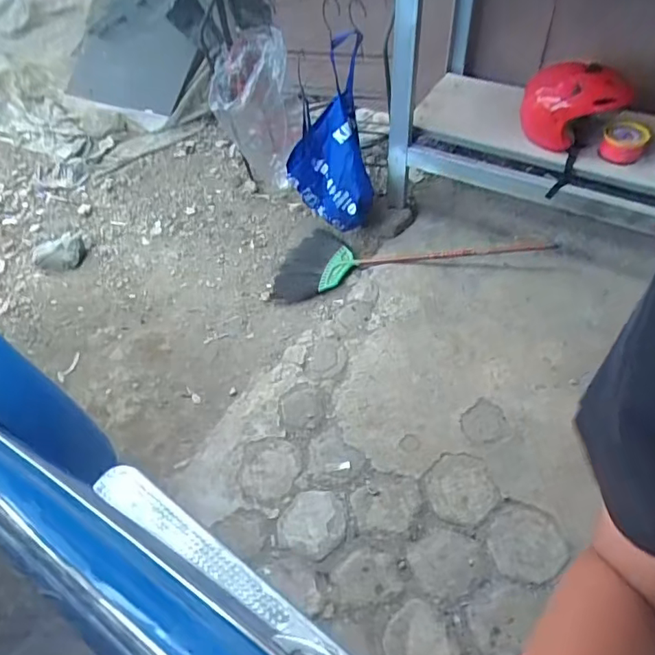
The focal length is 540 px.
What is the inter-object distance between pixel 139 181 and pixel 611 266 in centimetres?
203.5

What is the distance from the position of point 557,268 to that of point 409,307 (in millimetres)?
510

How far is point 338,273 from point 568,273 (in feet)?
2.60

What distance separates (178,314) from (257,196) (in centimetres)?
68.6

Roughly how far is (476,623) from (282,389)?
33.56 inches

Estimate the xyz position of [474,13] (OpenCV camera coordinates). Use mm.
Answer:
(456, -973, 1670)

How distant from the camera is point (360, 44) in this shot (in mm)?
1539

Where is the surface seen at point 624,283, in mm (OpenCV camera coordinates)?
(952, -140, 1728)

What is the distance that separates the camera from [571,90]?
1.55 m

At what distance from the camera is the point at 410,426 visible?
159.7 centimetres

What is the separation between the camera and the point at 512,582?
4.364 feet

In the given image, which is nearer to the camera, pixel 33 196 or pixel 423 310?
pixel 423 310

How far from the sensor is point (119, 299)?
7.064 ft

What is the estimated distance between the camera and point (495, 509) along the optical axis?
143.7 centimetres

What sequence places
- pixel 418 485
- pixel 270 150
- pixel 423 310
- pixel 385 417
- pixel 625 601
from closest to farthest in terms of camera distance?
pixel 625 601, pixel 418 485, pixel 385 417, pixel 423 310, pixel 270 150

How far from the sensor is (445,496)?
4.833 feet

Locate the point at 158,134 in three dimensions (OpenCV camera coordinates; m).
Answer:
(-0.841, -0.957, 2.680)

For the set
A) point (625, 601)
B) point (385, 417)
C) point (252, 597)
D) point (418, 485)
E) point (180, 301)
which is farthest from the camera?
point (180, 301)

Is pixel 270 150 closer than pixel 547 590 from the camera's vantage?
No

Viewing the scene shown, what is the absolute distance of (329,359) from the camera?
70.82 inches

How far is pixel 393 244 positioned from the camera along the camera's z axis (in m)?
2.03

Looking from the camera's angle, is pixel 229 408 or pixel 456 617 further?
pixel 229 408

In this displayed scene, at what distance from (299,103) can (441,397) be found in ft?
4.40
